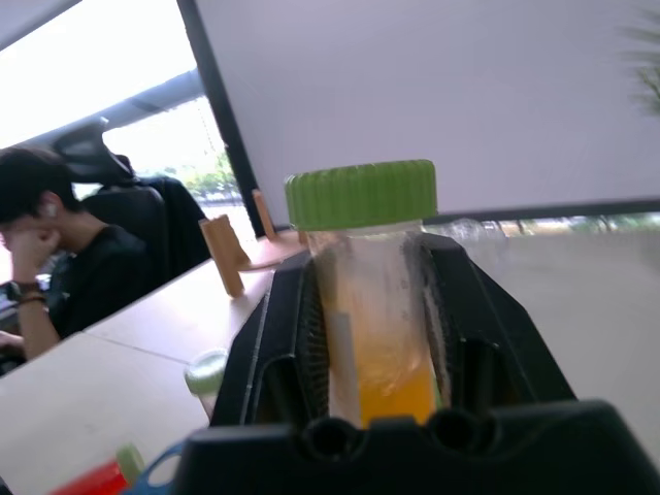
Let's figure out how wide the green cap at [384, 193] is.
About 1.2 cm

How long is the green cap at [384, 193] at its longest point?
About 3.1 cm

